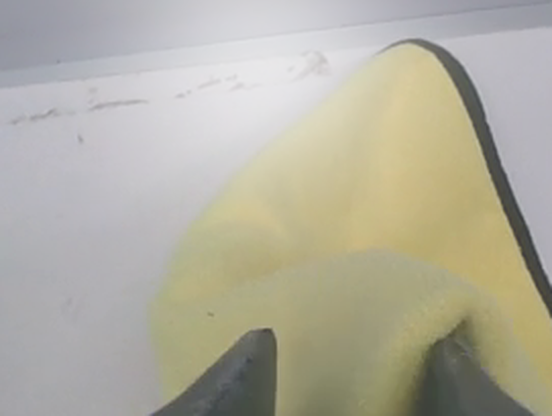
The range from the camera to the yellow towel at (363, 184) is 318 millimetres.
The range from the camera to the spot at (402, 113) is 330 millimetres.
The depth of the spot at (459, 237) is 313 millimetres.
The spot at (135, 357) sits 304 millimetres from the camera.
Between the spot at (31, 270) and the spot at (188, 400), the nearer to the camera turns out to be the spot at (188, 400).
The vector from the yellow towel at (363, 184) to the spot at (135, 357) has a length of 109 millimetres.
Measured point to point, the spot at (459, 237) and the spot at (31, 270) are 164 millimetres apart.
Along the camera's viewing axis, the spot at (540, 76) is 364 millimetres out.
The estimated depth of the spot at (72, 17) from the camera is 331 millimetres.
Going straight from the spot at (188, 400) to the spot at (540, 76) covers 302 millimetres.
